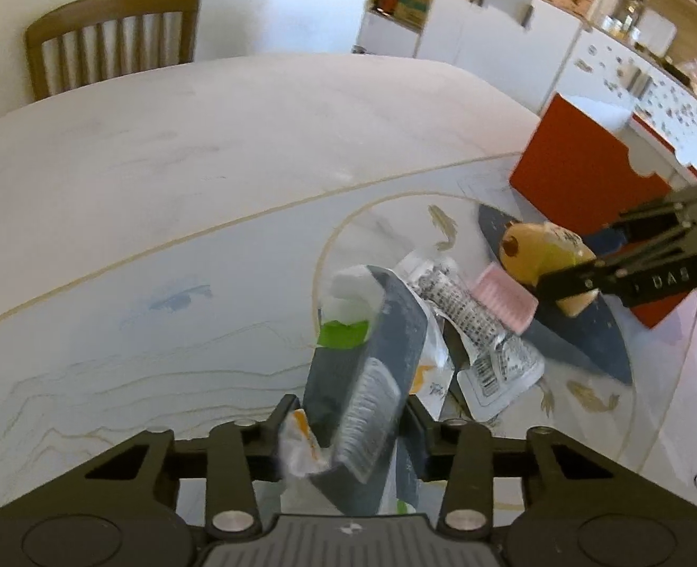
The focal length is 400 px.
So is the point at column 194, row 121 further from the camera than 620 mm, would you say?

no

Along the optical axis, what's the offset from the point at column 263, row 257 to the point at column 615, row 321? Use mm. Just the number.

42

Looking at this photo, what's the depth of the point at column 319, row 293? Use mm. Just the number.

220

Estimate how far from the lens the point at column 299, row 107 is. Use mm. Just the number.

365

